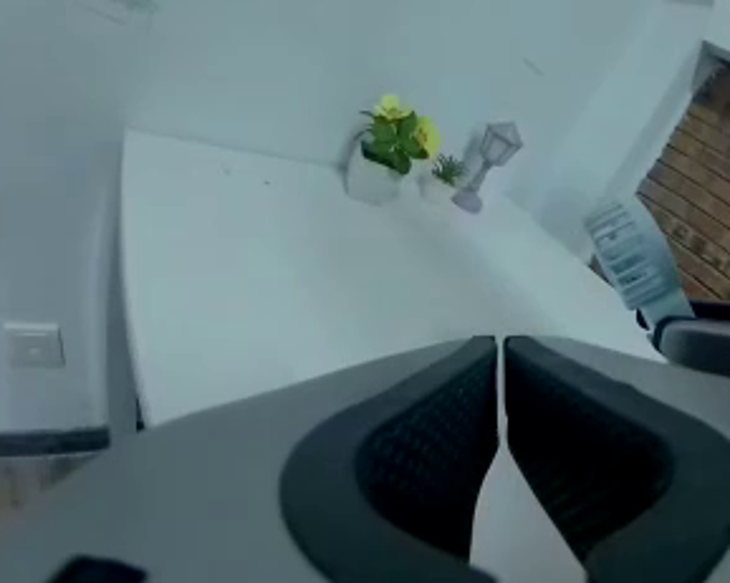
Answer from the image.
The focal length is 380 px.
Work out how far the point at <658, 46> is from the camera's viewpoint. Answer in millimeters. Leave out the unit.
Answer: 630
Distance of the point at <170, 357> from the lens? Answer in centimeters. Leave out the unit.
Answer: 28.0
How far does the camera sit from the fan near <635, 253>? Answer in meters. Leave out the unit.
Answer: 0.184
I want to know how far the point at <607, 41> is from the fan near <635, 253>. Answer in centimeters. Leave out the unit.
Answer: 82.3
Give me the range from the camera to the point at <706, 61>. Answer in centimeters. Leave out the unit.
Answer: 63.8
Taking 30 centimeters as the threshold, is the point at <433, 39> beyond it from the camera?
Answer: Yes.
